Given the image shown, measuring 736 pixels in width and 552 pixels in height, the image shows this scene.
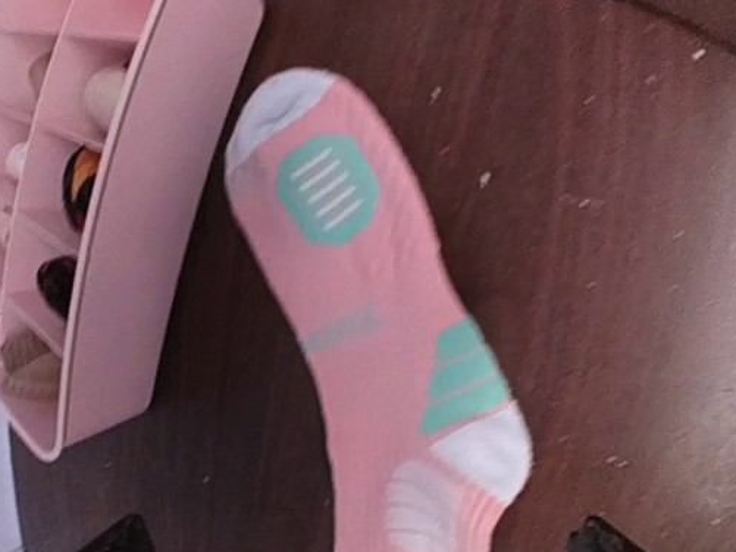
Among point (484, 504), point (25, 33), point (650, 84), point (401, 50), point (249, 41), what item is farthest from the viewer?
point (25, 33)

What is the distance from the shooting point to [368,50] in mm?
234

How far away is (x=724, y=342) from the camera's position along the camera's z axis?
0.173 m

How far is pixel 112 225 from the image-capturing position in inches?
8.45

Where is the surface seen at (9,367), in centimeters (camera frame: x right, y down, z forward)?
(-22.4, 5.5, 24.9)

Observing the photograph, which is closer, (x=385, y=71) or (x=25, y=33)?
(x=385, y=71)

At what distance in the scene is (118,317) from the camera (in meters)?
0.241

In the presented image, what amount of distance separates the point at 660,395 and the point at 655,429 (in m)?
0.016

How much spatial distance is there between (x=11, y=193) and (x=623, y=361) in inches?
16.69

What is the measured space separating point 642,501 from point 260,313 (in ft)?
0.713

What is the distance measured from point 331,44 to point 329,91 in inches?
1.54

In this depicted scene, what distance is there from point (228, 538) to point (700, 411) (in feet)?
0.937

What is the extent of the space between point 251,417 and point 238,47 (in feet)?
0.684

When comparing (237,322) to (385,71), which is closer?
(385,71)

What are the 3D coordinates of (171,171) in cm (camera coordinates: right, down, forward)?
(-10.2, -5.5, 24.0)

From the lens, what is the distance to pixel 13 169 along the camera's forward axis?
0.307 meters

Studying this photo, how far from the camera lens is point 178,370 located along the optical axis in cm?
29.4

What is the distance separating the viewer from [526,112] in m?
0.205

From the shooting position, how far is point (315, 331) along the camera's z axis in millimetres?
244

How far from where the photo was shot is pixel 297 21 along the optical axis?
0.249m

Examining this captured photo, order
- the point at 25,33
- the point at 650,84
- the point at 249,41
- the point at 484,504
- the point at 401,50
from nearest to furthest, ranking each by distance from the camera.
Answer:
1. the point at 650,84
2. the point at 484,504
3. the point at 401,50
4. the point at 249,41
5. the point at 25,33

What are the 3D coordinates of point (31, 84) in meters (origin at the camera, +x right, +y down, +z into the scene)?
(-0.272, -0.160, 0.319)

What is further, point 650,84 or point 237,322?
point 237,322
